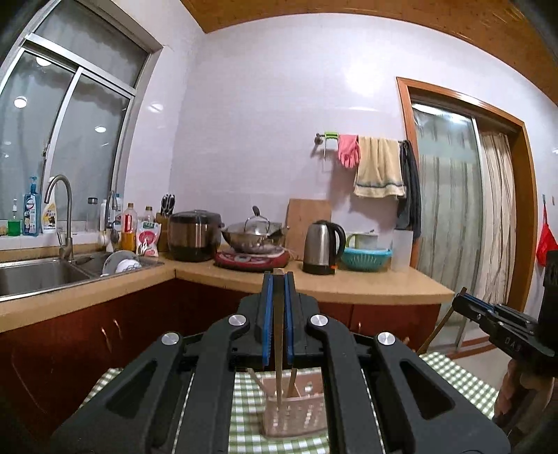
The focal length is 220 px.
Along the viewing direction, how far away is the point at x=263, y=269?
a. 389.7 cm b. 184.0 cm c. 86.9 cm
c
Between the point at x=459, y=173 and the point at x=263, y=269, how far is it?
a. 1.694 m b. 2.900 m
a
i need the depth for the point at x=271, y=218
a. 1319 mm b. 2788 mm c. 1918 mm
a
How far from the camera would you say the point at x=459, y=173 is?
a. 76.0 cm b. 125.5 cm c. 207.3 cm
b
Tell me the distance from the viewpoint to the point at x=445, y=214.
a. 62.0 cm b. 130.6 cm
b
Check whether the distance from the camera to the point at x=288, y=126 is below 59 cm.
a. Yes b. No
b
